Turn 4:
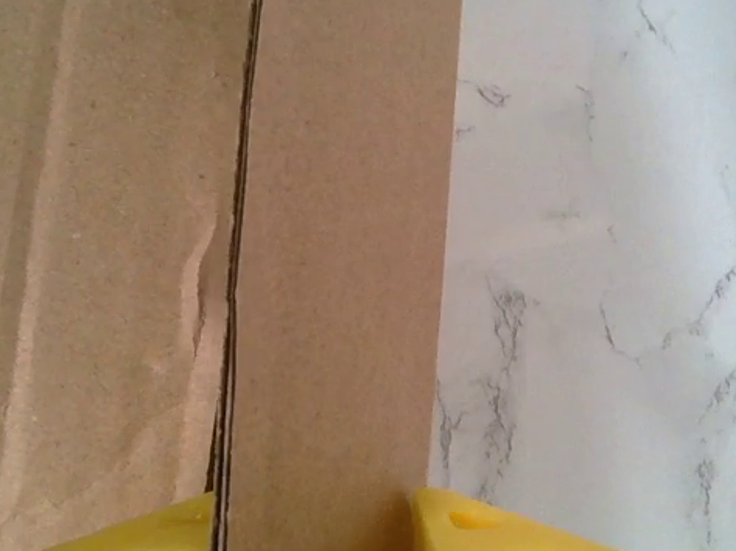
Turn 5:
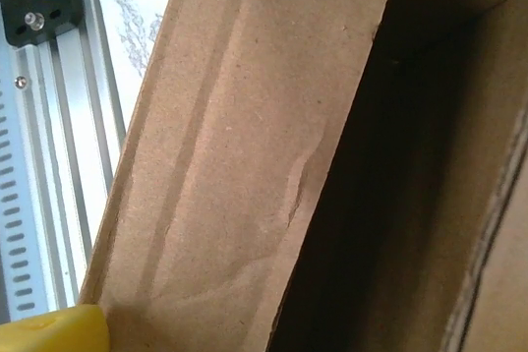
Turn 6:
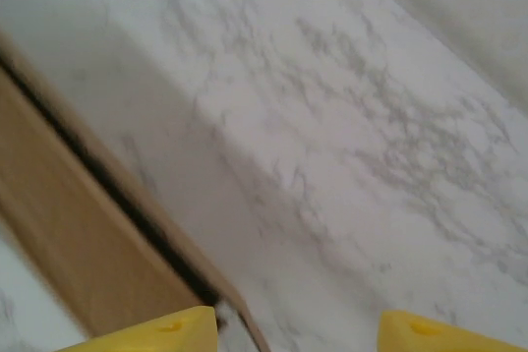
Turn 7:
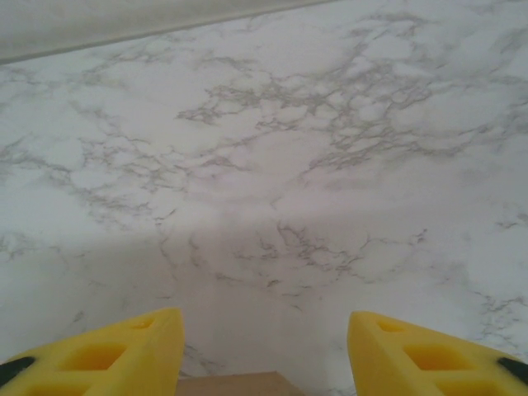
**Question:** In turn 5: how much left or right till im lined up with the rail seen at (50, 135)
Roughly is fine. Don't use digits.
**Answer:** left twenty centimetres

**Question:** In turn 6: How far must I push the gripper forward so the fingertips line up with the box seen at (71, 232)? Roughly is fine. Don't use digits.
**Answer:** ten centimetres

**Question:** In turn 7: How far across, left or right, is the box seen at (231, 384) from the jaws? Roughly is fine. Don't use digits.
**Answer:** left three centimetres

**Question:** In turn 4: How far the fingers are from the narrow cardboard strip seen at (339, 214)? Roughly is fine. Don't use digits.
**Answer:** five centimetres

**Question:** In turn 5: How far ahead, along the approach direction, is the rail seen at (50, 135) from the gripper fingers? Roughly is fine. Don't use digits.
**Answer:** twenty-two centimetres

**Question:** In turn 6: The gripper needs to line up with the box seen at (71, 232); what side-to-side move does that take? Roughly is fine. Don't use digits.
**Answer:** left twelve centimetres

